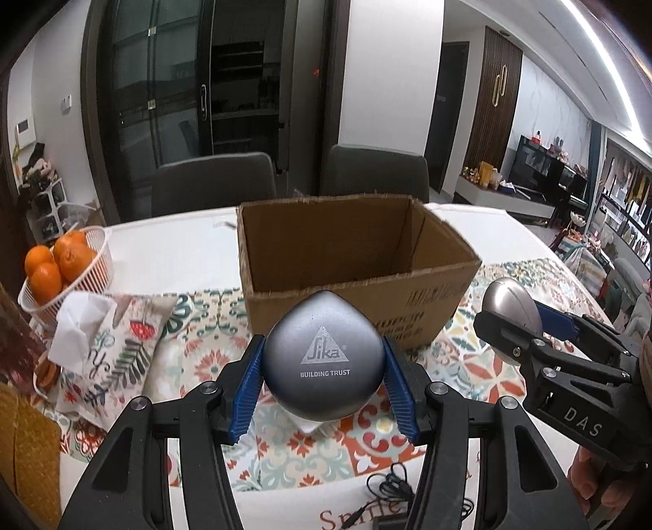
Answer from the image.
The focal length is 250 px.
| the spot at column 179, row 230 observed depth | 50.3 centimeters |
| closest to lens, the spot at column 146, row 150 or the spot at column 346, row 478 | the spot at column 346, row 478 |
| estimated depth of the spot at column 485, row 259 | 49.6 centimeters |
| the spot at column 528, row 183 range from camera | 244.8 centimeters |
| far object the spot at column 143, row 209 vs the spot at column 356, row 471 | the spot at column 143, row 209 |
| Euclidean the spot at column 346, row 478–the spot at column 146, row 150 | 174.2 centimeters |
